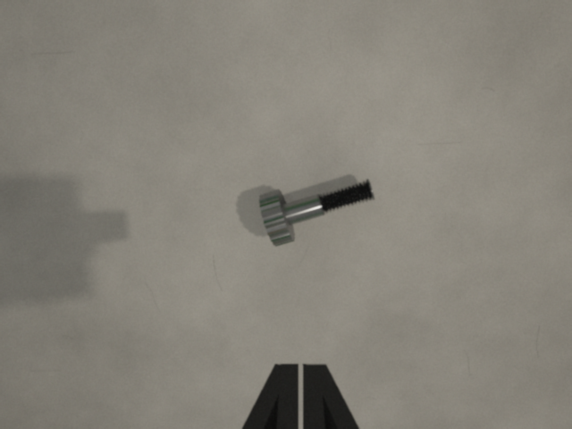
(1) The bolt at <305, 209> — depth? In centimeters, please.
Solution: 17.9 cm
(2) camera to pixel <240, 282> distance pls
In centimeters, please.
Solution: 21.1 cm
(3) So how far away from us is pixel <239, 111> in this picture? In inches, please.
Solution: 7.2 in
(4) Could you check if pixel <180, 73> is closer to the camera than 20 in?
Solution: yes
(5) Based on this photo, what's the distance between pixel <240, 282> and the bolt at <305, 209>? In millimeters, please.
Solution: 57 mm
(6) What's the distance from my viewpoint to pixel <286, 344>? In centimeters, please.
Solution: 22.3 cm
